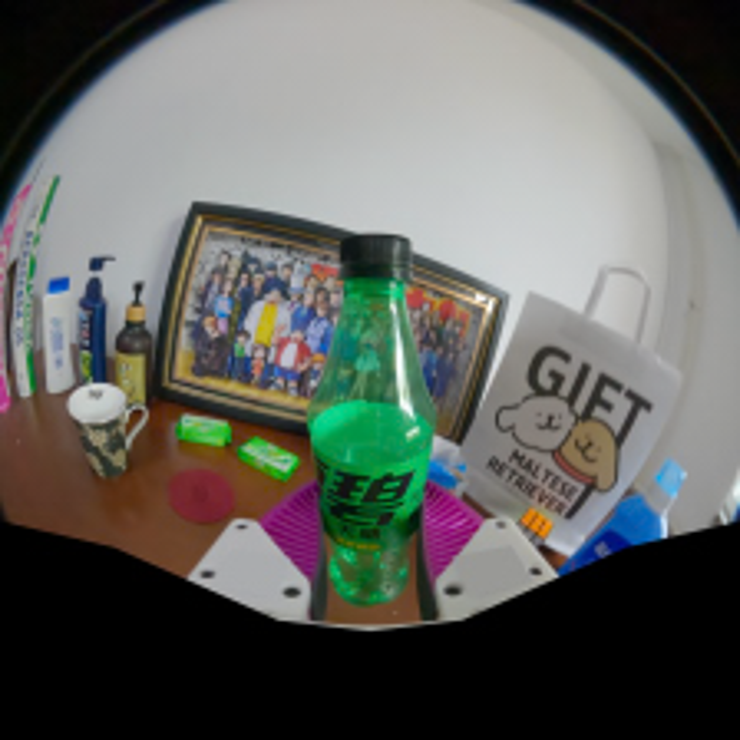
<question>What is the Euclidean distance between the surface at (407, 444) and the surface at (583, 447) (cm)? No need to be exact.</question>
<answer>39cm or so.</answer>
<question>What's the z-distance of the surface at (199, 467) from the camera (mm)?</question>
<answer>Depth: 328mm.</answer>
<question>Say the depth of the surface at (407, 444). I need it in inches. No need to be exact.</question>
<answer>Somewhere near 4in.</answer>
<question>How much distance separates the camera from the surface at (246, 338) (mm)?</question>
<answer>Roughly 447mm.</answer>
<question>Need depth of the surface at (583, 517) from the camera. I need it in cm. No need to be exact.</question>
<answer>31cm from the camera.</answer>
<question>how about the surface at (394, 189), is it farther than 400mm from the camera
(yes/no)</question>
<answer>Yes</answer>
